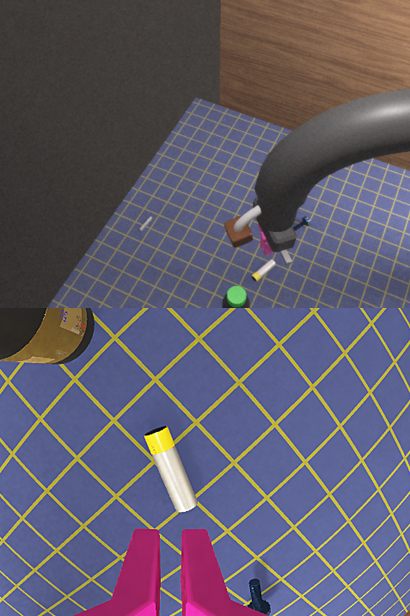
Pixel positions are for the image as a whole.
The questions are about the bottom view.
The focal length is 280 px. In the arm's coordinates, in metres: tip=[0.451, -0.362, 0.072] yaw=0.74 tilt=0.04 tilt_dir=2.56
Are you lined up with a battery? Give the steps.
Battery: pixel (171, 469)
Spot straight below the gripper: (172, 477)
Error right in the picture ≈ 0.000 m
Error up in the picture ≈ 0.005 m
Picture right, in the arm's axes = (cos(yaw), sin(yaw)) = (cos(0.74), sin(0.74)) = (0.738, 0.674)
Picture up, in the arm's axes = (-sin(yaw), cos(yaw)) = (-0.674, 0.738)
Move = error right × picture right + error up × picture up = 0.000 × (0.738, 0.674) + 0.005 × (-0.674, 0.738) = (-0.003, 0.004) m
Goal = tip + move = (0.451, -0.362) + (-0.003, 0.004) = (0.448, -0.358) m
Distance to move = √((-0.003)² + 0.004²) = 0.005 m
Lined up (within 0.02 m)? 0.005 < 0.02, so yes
